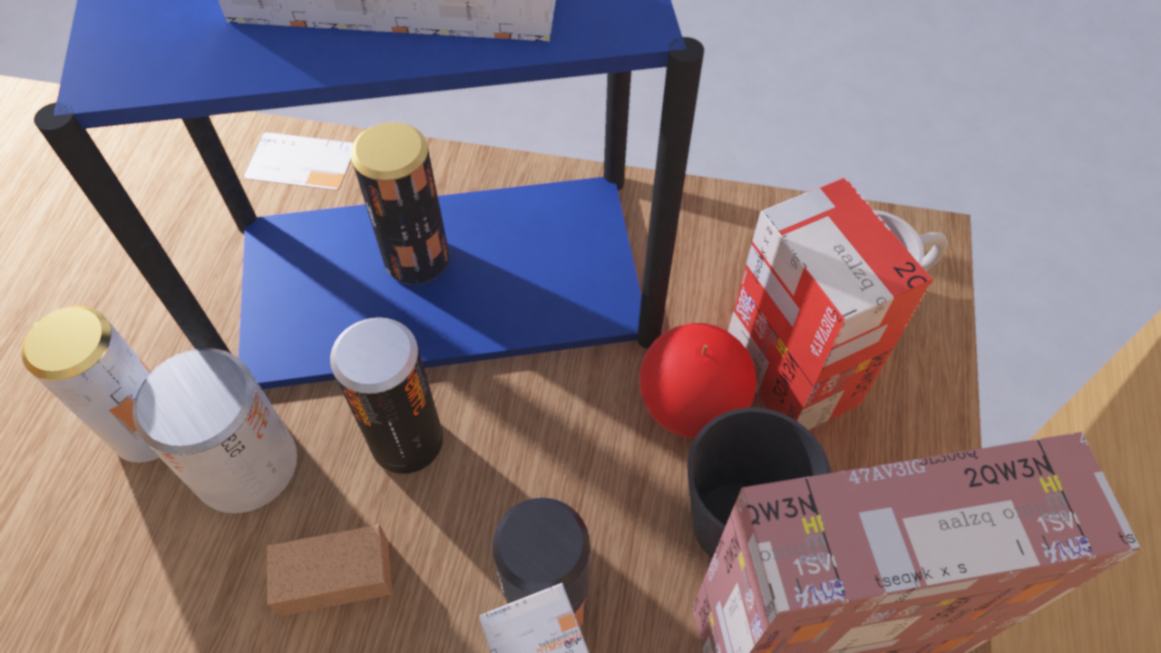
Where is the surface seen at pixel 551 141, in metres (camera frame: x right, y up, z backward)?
(-0.062, 0.402, -1.979)

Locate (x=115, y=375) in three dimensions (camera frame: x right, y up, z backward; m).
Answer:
(-0.293, -0.031, -0.573)

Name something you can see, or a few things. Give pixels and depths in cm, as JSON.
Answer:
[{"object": "box", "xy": [824, 302], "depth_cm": 54.1}]

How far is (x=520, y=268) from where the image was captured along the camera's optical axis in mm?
736

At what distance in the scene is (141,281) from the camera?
0.74m

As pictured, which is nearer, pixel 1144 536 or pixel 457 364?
pixel 457 364

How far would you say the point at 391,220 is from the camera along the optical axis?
653 mm

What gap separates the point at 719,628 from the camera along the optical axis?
52.4cm

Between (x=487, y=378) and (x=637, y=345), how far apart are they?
0.12 m

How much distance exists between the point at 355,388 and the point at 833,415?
0.35 meters

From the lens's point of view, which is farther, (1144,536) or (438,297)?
(1144,536)

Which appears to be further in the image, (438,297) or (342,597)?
(438,297)

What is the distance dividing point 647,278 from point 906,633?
27.7cm

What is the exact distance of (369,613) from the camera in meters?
0.60

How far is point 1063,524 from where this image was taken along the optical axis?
1.358 feet

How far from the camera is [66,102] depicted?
446 millimetres

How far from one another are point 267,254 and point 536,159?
245mm

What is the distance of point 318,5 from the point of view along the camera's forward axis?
1.513 feet
